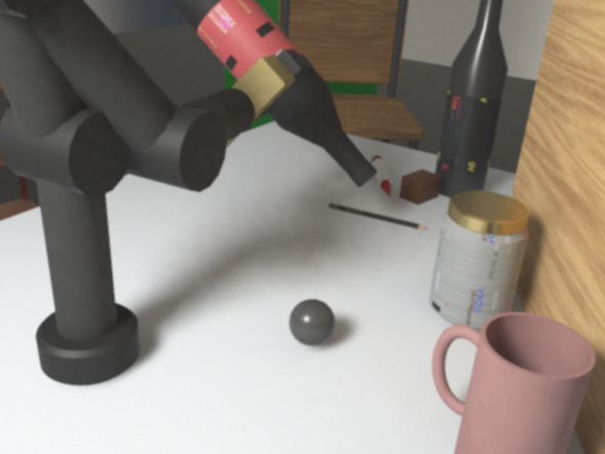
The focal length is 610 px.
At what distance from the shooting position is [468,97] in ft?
2.742

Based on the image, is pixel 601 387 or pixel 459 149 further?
pixel 459 149

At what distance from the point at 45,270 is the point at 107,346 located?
20.8 centimetres

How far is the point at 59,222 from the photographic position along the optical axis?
1.474ft

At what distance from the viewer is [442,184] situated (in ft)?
2.967

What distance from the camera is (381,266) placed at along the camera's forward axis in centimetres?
70.5

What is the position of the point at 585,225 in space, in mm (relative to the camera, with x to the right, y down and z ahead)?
(230, -1, 499)

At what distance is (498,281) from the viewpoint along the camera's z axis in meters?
0.572

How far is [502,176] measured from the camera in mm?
998

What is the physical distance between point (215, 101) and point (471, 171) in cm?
47.2

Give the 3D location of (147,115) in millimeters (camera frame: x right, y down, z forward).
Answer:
(-110, -79, 435)

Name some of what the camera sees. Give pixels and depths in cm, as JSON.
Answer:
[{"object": "jar", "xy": [479, 257], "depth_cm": 56.2}, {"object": "bottle", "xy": [259, 37], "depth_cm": 68.5}, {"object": "mug", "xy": [514, 398], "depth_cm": 38.1}]

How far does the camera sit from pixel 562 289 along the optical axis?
1.765 ft

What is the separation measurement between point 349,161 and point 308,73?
11.2 cm

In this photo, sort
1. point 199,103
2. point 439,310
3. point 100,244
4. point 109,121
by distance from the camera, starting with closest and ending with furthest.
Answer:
point 109,121 → point 100,244 → point 199,103 → point 439,310

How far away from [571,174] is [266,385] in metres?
0.323

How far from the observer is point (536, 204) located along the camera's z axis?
631mm

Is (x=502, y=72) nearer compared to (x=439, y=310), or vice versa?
(x=439, y=310)
